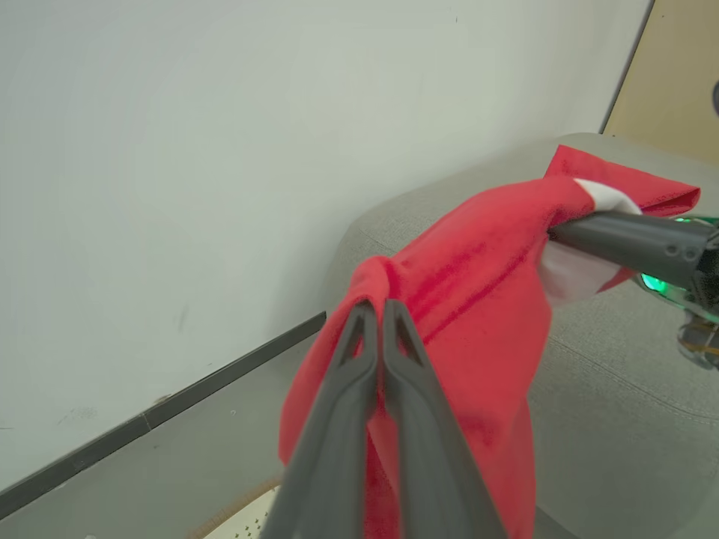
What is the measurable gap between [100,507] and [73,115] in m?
0.51

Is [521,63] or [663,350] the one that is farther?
[521,63]

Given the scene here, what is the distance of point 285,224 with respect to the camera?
1.977ft

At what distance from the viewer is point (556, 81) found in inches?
39.29

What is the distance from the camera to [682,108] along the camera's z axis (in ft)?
3.98

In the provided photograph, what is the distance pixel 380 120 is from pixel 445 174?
0.915 feet

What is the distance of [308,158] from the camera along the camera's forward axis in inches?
22.27

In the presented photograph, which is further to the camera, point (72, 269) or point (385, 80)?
point (385, 80)

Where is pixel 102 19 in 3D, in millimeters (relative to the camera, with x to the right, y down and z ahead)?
(-235, -228, 326)

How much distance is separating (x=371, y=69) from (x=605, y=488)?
0.62 metres

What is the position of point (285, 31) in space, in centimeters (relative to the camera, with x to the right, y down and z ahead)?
(-9.1, -29.4, 44.2)

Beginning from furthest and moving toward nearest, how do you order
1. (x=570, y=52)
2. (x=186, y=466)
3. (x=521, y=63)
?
(x=570, y=52) > (x=521, y=63) > (x=186, y=466)

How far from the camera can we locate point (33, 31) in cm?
29.9

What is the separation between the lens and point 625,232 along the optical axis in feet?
0.39

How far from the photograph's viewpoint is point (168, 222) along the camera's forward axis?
1.534 ft

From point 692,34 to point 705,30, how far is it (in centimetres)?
3.8

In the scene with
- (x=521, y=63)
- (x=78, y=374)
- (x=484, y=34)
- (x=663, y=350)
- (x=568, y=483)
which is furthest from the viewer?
(x=521, y=63)

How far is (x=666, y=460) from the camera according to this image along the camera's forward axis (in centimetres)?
30.6

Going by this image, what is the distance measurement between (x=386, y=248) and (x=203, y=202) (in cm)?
24.7

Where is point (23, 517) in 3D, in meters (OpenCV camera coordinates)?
(-0.456, 0.337, 0.494)

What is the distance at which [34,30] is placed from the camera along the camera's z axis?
0.984ft

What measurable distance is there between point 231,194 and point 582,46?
3.701 feet

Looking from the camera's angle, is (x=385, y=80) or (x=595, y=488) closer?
(x=595, y=488)
